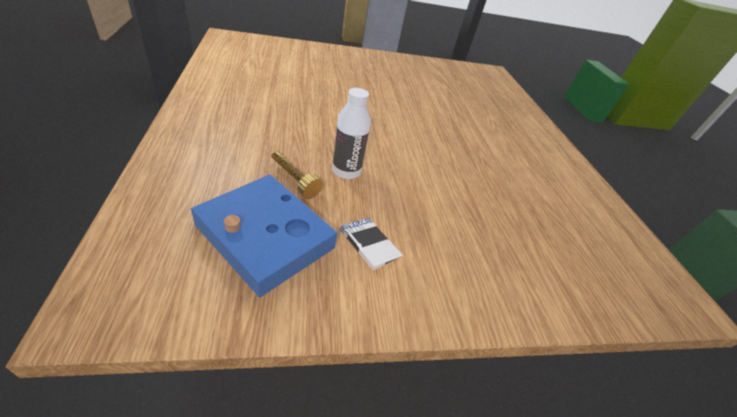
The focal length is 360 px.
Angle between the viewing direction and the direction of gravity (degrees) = 47
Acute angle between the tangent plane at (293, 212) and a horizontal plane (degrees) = 0
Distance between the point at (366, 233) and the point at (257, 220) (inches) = 6
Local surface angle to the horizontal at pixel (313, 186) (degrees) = 89
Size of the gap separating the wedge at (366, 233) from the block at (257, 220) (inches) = 1
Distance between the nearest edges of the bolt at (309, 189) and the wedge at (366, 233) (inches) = 3
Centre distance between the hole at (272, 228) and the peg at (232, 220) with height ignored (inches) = 2
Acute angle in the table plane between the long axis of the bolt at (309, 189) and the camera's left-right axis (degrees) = 46
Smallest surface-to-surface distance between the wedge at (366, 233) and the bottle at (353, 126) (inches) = 4
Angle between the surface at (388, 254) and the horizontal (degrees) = 10
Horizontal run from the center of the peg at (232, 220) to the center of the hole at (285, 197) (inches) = 3
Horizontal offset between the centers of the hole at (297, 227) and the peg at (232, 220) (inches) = 3
